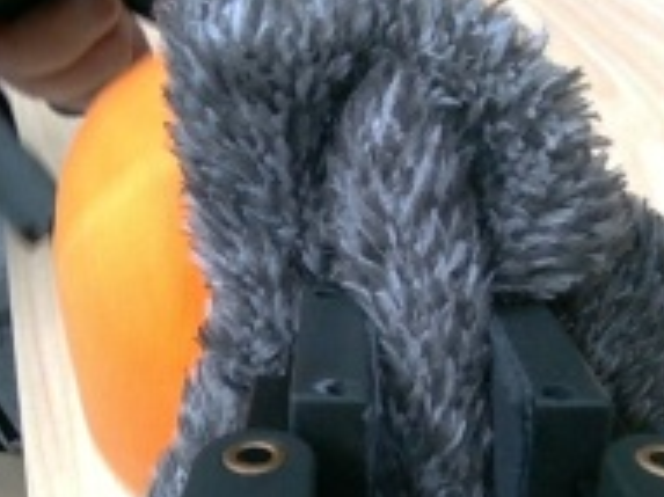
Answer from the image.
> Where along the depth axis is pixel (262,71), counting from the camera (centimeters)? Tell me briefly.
8.6 centimetres from the camera.
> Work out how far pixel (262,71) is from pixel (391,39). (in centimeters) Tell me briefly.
It's about 1.6 centimetres.
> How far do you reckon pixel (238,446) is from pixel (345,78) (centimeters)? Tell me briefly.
It's about 4.4 centimetres.
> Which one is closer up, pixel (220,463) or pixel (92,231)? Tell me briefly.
The closer one is pixel (220,463).
